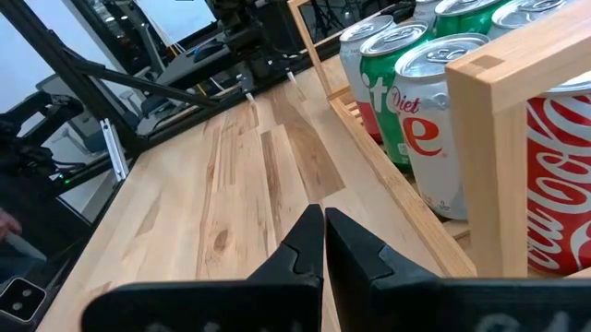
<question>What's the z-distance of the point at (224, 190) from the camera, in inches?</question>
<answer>Around 17 in</answer>
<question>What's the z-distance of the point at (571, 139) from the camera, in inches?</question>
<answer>Around 5 in</answer>
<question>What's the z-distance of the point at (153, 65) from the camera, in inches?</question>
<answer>Around 113 in</answer>
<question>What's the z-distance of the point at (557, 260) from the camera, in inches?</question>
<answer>Around 7 in</answer>
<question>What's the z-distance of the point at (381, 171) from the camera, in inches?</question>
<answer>Around 12 in</answer>
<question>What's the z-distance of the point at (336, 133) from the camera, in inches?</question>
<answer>Around 16 in</answer>
